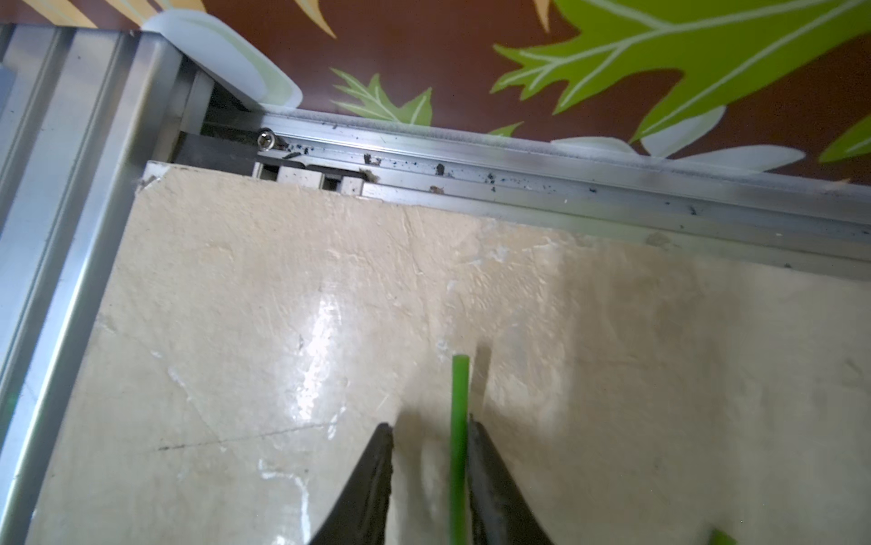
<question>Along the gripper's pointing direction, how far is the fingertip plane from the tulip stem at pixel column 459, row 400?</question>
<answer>5 millimetres</answer>
